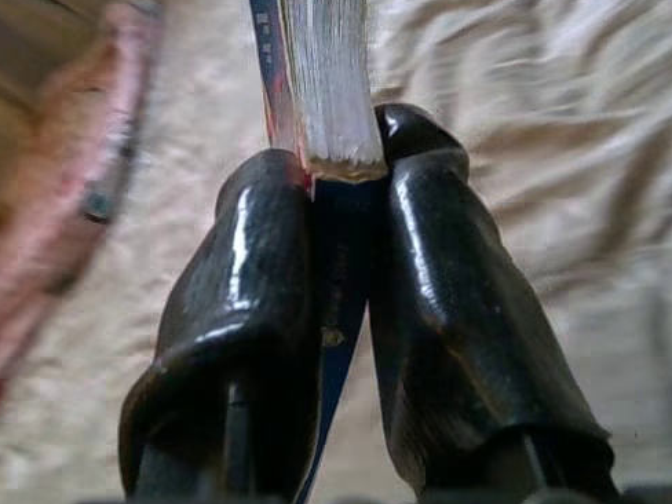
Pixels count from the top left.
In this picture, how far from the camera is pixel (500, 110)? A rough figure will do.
About 0.39 metres from the camera.
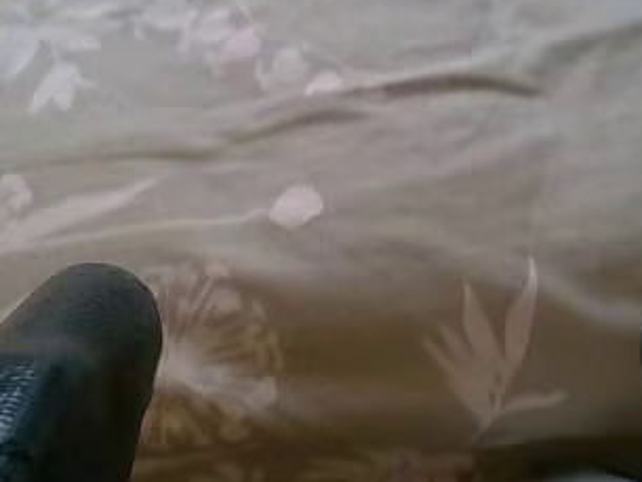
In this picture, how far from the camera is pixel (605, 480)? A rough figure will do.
About 0.30 metres from the camera.
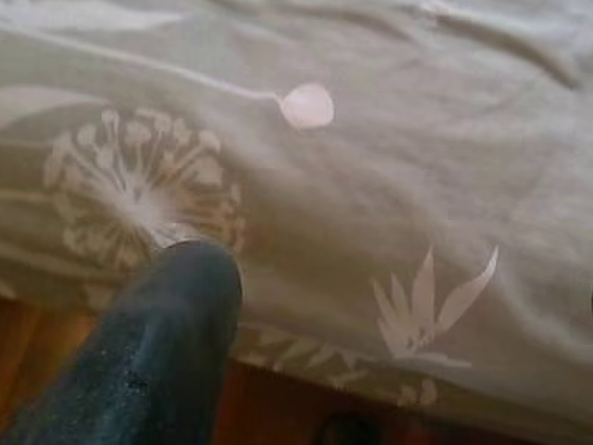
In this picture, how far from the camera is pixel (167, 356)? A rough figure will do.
About 0.07 metres from the camera.
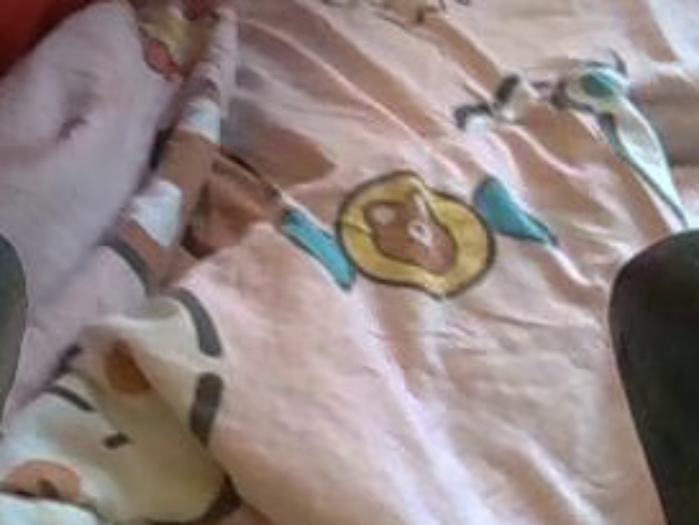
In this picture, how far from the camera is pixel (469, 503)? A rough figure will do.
About 0.37 metres from the camera.
